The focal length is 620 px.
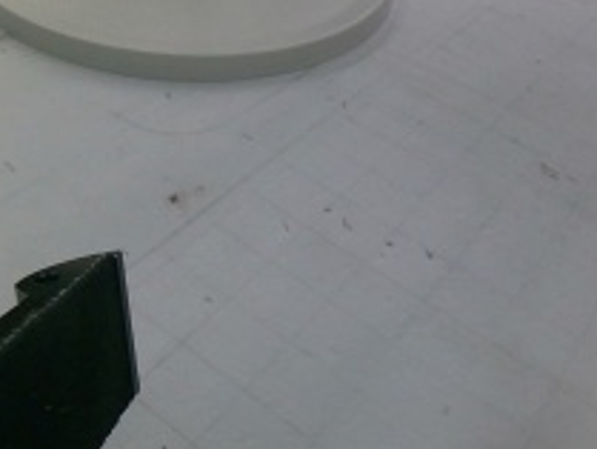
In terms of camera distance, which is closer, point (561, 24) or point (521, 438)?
point (521, 438)

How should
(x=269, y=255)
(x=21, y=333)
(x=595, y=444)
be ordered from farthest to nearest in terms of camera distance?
(x=269, y=255), (x=595, y=444), (x=21, y=333)

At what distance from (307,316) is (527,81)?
179mm

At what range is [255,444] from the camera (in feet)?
0.535

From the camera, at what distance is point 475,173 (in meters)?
0.245

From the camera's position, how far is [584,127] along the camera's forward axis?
273mm

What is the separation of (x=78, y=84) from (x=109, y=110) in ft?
0.068

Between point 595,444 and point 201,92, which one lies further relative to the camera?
point 201,92

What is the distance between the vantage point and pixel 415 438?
16.7 cm

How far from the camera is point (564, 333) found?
0.194 metres

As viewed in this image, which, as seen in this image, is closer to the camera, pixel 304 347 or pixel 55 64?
pixel 304 347

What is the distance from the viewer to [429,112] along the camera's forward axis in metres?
0.270

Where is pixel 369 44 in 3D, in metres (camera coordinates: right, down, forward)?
(0.035, -0.087, 0.303)

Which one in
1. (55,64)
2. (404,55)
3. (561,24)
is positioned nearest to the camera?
(55,64)

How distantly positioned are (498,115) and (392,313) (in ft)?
0.409

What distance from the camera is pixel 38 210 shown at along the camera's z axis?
0.699ft

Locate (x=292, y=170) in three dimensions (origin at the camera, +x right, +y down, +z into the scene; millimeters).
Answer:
(-1, -20, 236)

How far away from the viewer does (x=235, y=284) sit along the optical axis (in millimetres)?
198

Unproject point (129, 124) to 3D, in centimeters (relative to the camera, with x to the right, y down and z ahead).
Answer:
(-6.3, -3.8, 24.7)

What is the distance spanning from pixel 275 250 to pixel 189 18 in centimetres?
12.8

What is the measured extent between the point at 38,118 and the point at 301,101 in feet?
0.331

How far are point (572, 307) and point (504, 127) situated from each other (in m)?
0.097

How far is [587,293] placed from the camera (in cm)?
20.6
